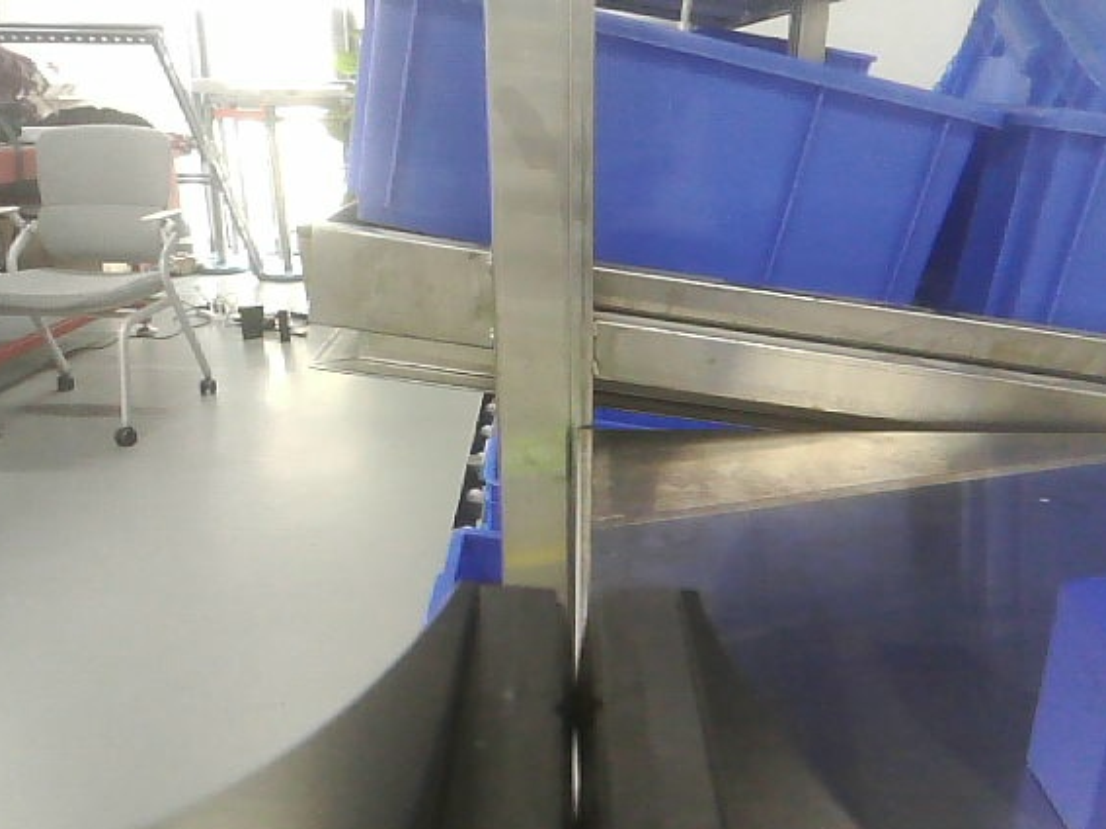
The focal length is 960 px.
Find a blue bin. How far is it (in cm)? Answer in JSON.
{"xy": [1081, 235], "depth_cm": 66.6}
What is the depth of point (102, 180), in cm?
278.4
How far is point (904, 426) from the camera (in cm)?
65.7
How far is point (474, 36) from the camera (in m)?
0.631
